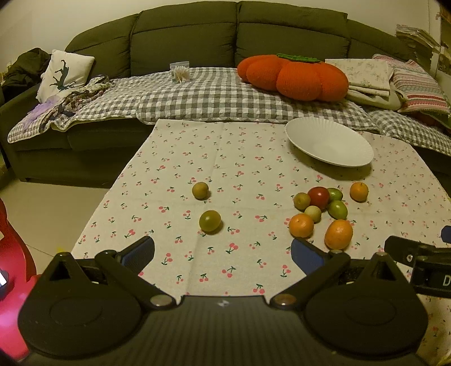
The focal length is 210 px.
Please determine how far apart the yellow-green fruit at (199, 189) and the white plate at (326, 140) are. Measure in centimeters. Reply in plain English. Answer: As the crow flies, the yellow-green fruit at (199, 189) to the white plate at (326, 140) is 34.7 cm.
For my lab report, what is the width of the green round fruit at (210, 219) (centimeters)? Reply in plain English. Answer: The width across the green round fruit at (210, 219) works out to 3.2 cm.
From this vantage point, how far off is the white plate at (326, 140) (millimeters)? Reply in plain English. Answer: The z-distance from the camera to the white plate at (326, 140) is 468 mm.
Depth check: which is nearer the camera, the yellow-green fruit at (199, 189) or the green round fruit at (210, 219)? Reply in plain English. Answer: Of the green round fruit at (210, 219) and the yellow-green fruit at (199, 189), the one nearer the lens is the green round fruit.
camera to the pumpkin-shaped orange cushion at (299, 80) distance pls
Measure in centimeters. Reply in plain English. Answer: The z-distance from the camera to the pumpkin-shaped orange cushion at (299, 80) is 47.9 cm.
